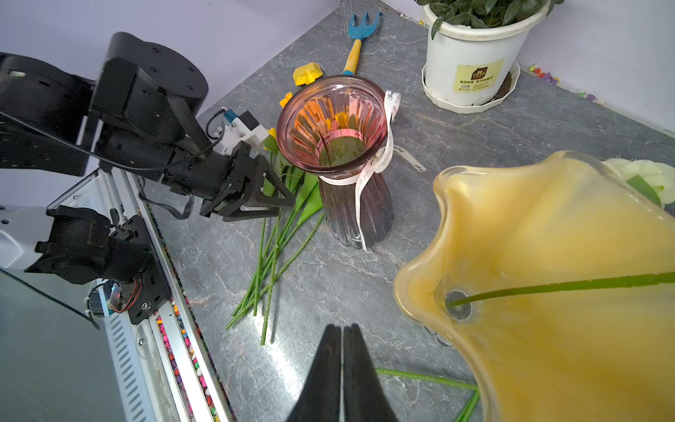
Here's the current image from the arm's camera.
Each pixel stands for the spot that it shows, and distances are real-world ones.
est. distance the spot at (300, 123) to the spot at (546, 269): 224 mm
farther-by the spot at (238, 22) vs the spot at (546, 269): 389 mm
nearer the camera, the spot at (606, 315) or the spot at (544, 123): the spot at (606, 315)
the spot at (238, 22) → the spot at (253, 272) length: 543 mm
